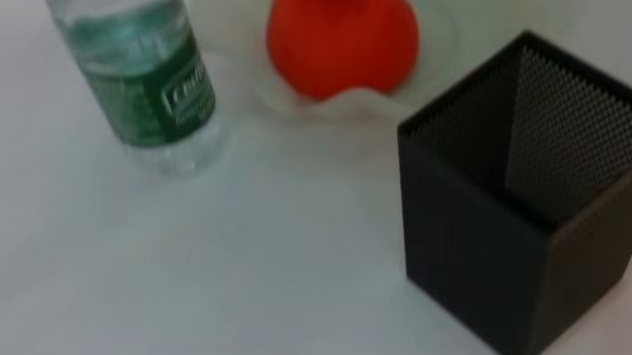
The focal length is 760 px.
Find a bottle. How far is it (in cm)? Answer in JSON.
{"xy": [136, 67], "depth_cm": 36.2}
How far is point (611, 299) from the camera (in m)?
0.35
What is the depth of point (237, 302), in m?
0.38
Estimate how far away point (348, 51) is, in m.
0.41
